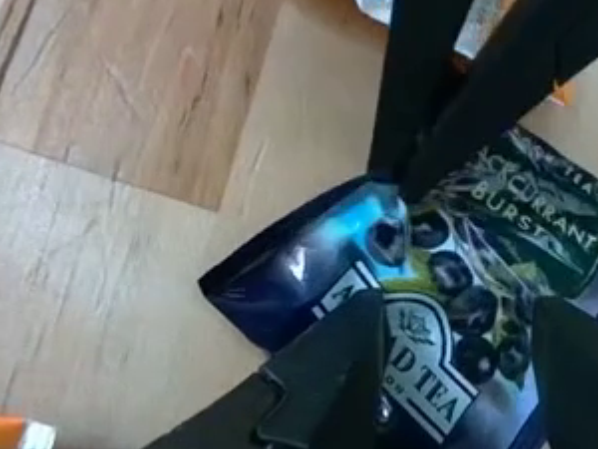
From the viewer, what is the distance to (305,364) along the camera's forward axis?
7.8 cm

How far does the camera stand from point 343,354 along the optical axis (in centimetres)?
8.1

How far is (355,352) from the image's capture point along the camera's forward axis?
0.08 metres

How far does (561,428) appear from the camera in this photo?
87mm

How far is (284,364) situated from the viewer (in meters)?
0.08

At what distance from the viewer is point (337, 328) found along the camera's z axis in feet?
0.29

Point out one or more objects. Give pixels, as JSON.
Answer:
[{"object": "tea sachet", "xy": [453, 330]}]

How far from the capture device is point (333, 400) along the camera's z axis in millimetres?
70

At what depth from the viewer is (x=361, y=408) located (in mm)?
85
